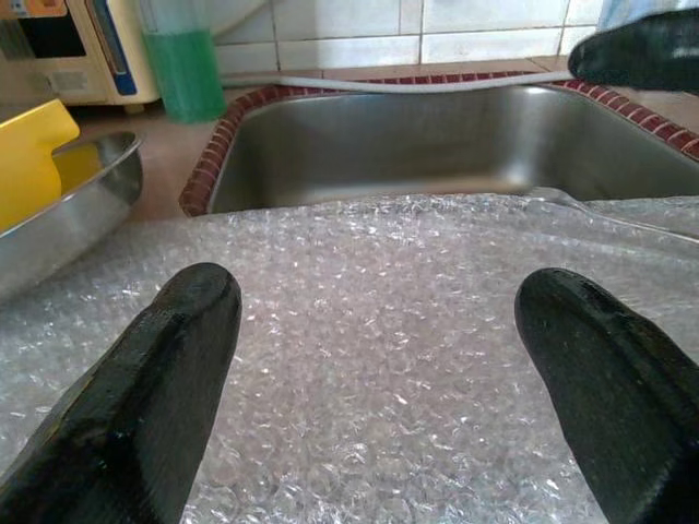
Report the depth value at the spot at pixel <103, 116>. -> Estimated at 44.2 centimetres.
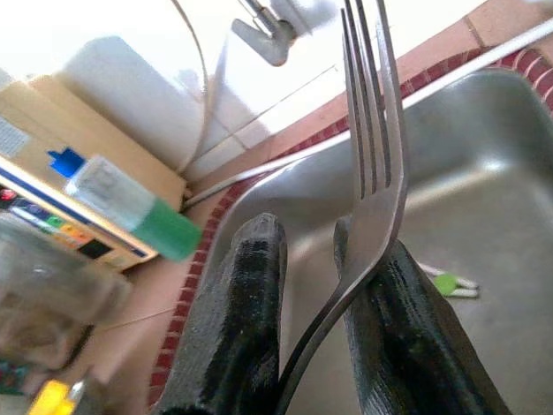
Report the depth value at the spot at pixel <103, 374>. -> Estimated at 43.8 centimetres.
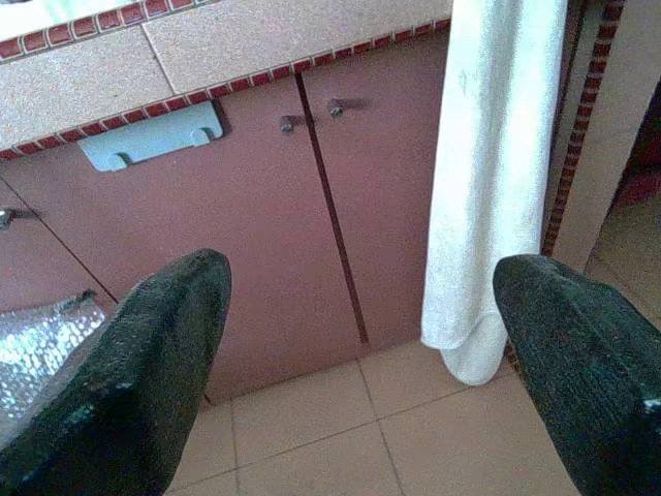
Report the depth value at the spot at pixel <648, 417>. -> Estimated at 5.5 centimetres.
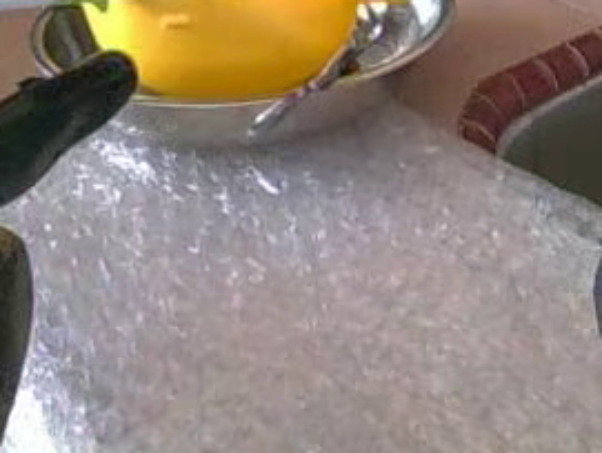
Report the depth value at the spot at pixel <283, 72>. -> Estimated at 30.5 centimetres.
